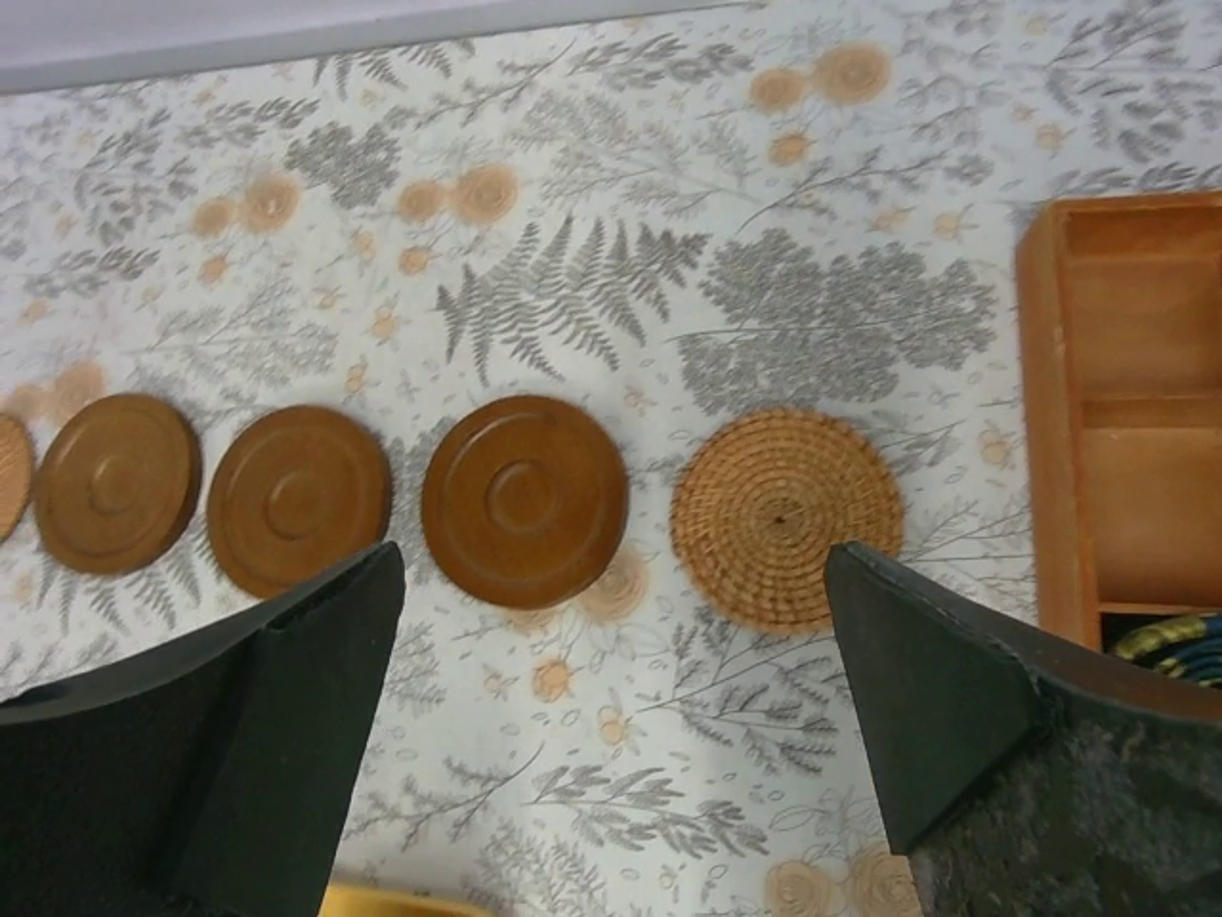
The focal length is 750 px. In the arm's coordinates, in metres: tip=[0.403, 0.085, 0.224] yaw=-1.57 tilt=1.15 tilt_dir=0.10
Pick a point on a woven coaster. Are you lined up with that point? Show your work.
Woven coaster: at (787, 482)
Where the gripper would land if it went straight down: (719, 623)
Error right in the image ≈ 0.035 m
Error up in the image ≈ 0.065 m
Image right, in the arm's axes = (cos(yaw), sin(yaw)) = (cos(-1.57), sin(-1.57)) = (0.001, -1.000)
Image up, in the arm's axes = (-sin(yaw), cos(yaw)) = (1.000, 0.001)
Move = error right × image right + error up × image up = 0.035 × (0.001, -1.000) + 0.065 × (1.000, 0.001) = (0.065, -0.035) m
Target = tip + move = (0.403, 0.085) + (0.065, -0.035) = (0.468, 0.050) m
Length of the move = √(0.065² + (-0.035)²) = 0.074 m
Lined up (within 0.02 m)? 0.074 ≥ 0.02, so no
